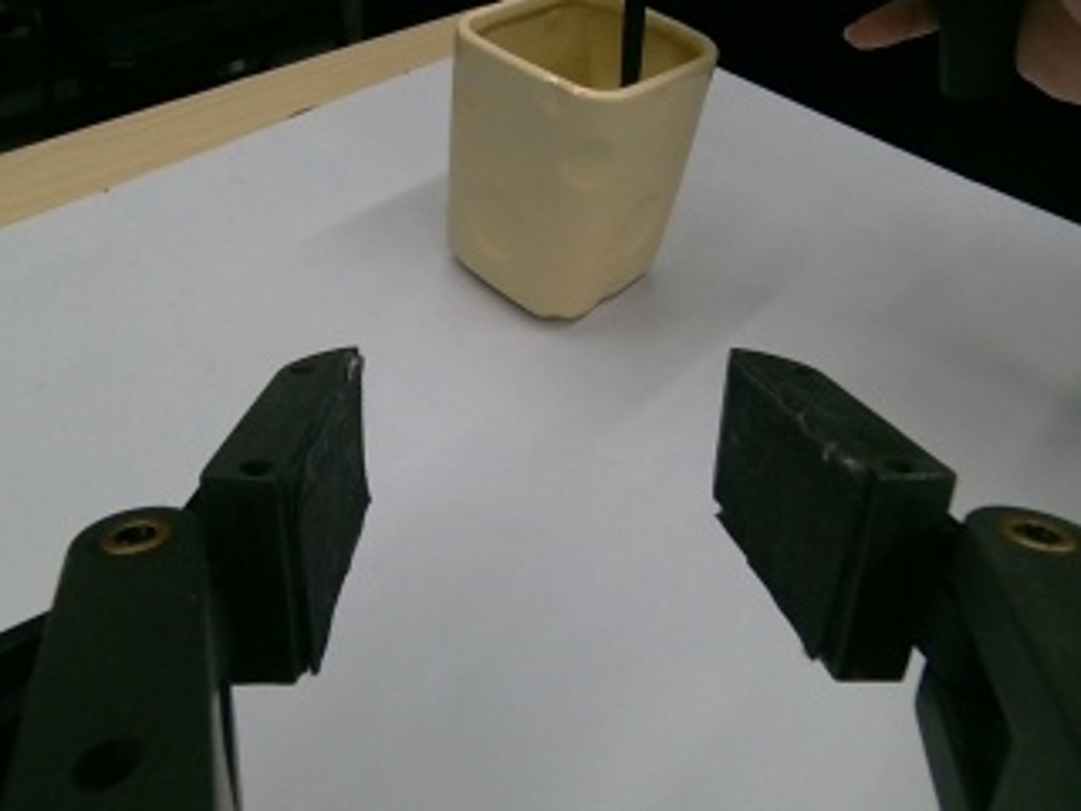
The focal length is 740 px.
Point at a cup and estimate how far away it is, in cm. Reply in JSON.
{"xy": [569, 157], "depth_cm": 26.6}
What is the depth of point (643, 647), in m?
0.237
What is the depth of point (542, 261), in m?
0.305
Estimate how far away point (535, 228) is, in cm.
29.6
